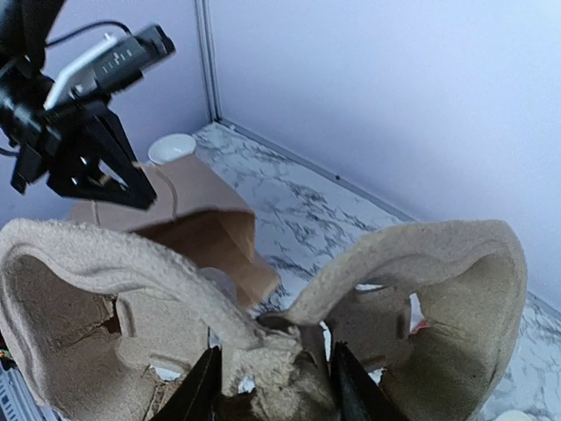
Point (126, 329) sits 9.6 cm from the camera.
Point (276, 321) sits 6.4 cm from the camera.
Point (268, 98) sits 72.1 cm from the camera.
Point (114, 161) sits 19.5 cm from the camera.
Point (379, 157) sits 59.7 cm from the camera.
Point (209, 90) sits 83.4 cm from the camera.
